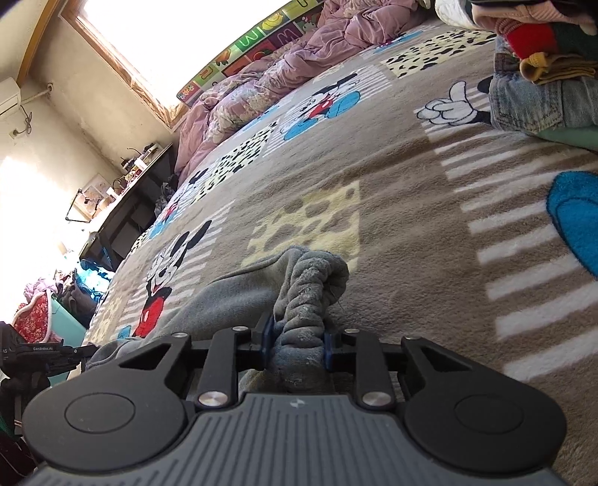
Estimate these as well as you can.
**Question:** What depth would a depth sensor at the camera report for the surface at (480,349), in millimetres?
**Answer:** 103 millimeters

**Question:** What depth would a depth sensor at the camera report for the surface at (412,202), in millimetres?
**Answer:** 197 millimeters

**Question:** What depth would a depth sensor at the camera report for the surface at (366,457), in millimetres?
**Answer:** 39 millimeters

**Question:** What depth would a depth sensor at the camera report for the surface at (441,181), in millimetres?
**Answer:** 190 millimeters

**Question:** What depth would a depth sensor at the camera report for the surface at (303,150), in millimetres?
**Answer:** 413 millimeters

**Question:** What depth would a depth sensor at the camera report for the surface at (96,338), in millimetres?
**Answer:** 551 millimeters

